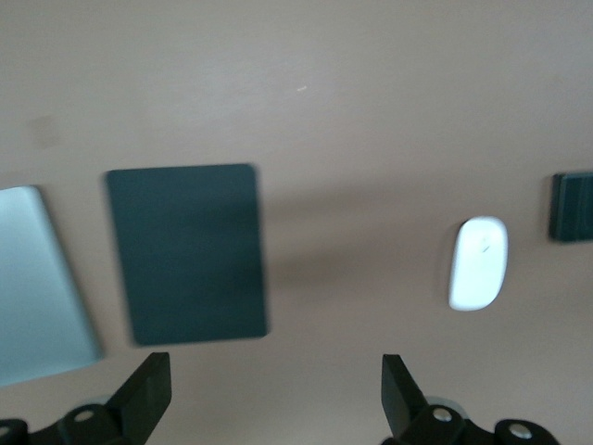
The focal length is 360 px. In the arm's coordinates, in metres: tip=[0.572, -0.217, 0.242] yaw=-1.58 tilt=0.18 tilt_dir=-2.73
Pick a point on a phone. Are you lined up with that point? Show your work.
Phone: at (572, 206)
Spot straight below the gripper: (273, 226)
Error right in the picture ≈ 0.352 m
Error up in the picture ≈ 0.014 m
Picture right, in the arm's axes = (cos(yaw), sin(yaw)) = (cos(-1.58), sin(-1.58)) = (-0.009, -1.000)
Picture up, in the arm's axes = (-sin(yaw), cos(yaw)) = (1.000, -0.009)
Move = error right * picture right + error up * picture up = 0.352 * (-0.009, -1.000) + 0.014 * (1.000, -0.009) = (0.011, -0.352) m
Goal = tip + move = (0.572, -0.217) + (0.011, -0.352) = (0.583, -0.569) m
Distance to move = sqrt(0.011^2 + (-0.352)^2) = 0.352 m
Lined up (within 0.02 m)? 0.352 >= 0.02, so no
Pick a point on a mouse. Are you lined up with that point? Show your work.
Mouse: at (480, 262)
Spot straight below the gripper: (273, 226)
Error right in the picture ≈ 0.240 m
Error up in the picture ≈ -0.049 m
Picture right, in the arm's axes = (cos(yaw), sin(yaw)) = (cos(-1.58), sin(-1.58)) = (-0.009, -1.000)
Picture up, in the arm's axes = (-sin(yaw), cos(yaw)) = (1.000, -0.009)
Move = error right * picture right + error up * picture up = 0.240 * (-0.009, -1.000) + (-0.049) * (1.000, -0.009) = (-0.051, -0.240) m
Goal = tip + move = (0.572, -0.217) + (-0.051, -0.240) = (0.521, -0.457) m
Distance to move = sqrt((-0.051)^2 + (-0.240)^2) = 0.245 m
Lined up (within 0.02 m)? 0.245 >= 0.02, so no
